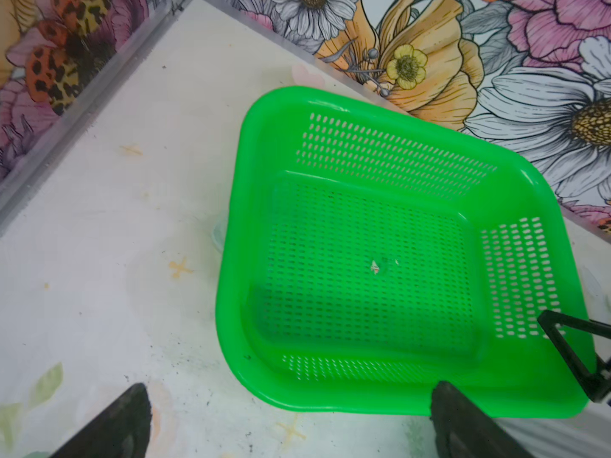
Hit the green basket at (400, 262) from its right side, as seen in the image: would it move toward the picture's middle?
Yes
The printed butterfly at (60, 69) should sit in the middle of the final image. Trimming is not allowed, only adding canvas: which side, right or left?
Left
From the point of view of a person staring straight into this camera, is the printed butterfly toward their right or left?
Right
